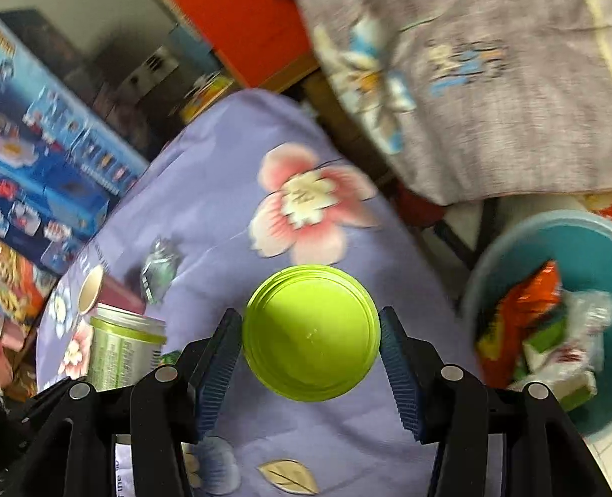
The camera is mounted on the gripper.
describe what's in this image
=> A gripper holds a round lime-green lid or container above a purple floral cloth, with a tub, colourful boxes and a grey patterned fabric around it.
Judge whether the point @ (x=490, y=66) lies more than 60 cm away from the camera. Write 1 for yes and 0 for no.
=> 0
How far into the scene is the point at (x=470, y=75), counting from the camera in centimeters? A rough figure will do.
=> Approx. 31 cm
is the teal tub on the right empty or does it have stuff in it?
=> It has some wrappers or packaging in it.
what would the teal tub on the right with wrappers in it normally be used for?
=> Holding trash or loose items
